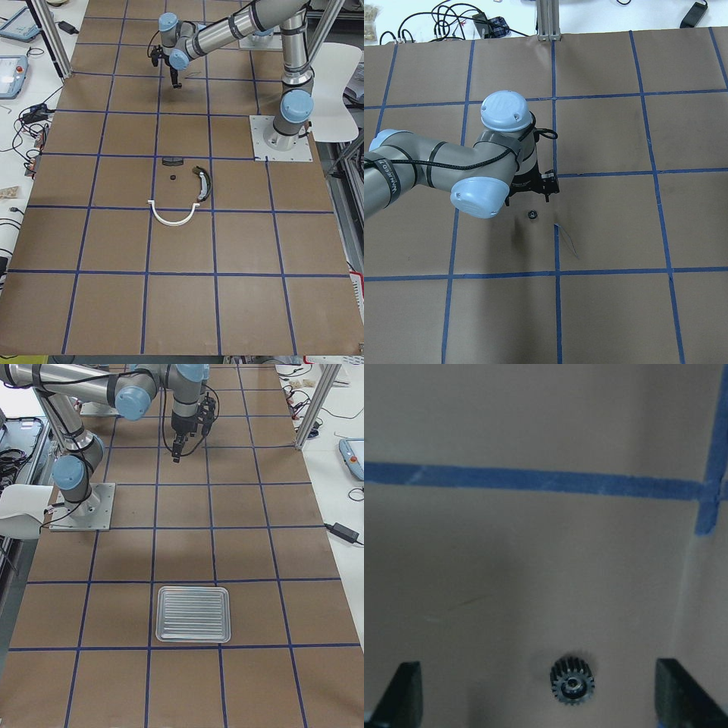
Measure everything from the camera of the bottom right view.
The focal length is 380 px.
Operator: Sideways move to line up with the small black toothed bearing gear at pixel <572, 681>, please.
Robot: Right 0.020 metres.
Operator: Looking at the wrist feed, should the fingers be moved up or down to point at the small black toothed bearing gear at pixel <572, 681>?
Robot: Down.
